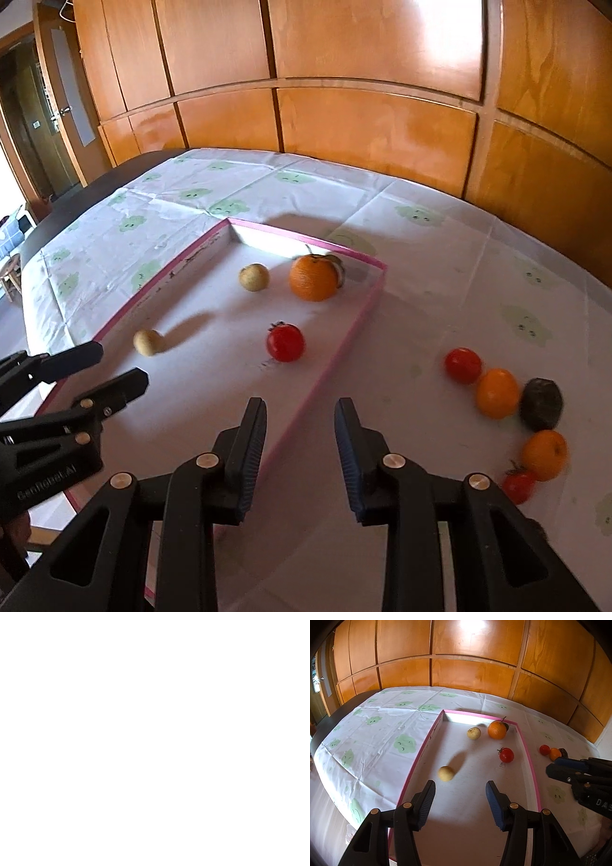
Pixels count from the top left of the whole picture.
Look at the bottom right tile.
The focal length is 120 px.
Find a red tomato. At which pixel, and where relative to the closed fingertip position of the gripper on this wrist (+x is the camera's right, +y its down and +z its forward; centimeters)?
[506,755], offset (8.3, -2.9, 6.4)

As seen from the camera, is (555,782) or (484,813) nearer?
(484,813)

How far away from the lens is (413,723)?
273 millimetres

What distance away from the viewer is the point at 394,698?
0.38m

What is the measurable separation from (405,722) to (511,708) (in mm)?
370

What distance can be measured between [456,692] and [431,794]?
1.429ft

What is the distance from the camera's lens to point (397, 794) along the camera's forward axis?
0.499 ft

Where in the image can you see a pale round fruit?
[473,733]

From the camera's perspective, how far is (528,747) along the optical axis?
0.835 feet

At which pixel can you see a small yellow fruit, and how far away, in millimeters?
[445, 773], 169 millimeters

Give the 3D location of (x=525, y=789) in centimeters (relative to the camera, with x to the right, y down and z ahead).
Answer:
(11.5, 6.5, 17.4)

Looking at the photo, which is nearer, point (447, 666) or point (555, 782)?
point (555, 782)

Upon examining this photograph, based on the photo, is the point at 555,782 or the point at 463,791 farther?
the point at 555,782

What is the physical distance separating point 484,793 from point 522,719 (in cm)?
30.4

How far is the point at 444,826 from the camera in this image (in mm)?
130

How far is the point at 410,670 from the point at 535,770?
657 mm

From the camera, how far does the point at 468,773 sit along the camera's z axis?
0.621ft

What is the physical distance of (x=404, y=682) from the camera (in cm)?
49.6

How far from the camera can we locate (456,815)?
0.14 m

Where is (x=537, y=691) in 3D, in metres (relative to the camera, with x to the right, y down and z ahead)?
(0.347, -0.272, 0.385)
